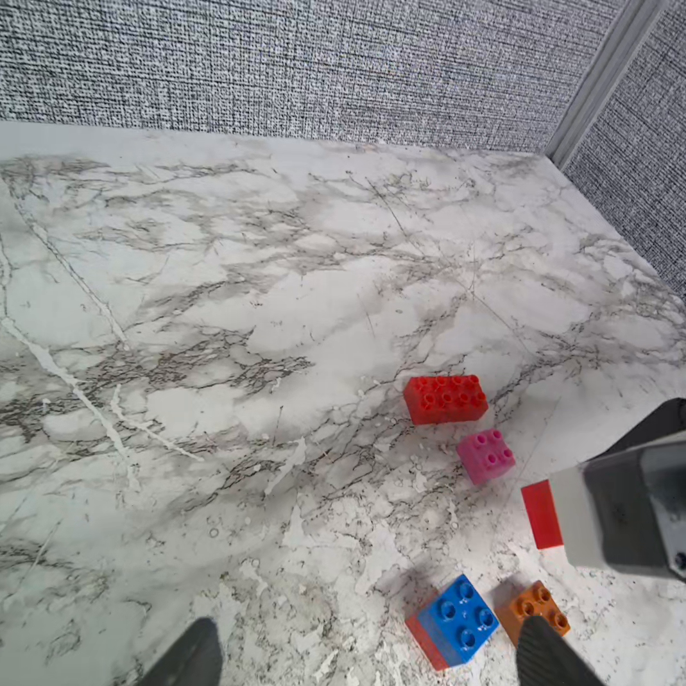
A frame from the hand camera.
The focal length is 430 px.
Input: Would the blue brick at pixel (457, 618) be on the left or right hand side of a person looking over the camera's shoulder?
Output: right
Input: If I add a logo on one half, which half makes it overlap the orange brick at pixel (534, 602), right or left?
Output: right
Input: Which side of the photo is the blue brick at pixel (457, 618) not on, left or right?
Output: left
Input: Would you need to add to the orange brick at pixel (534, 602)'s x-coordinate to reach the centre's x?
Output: no
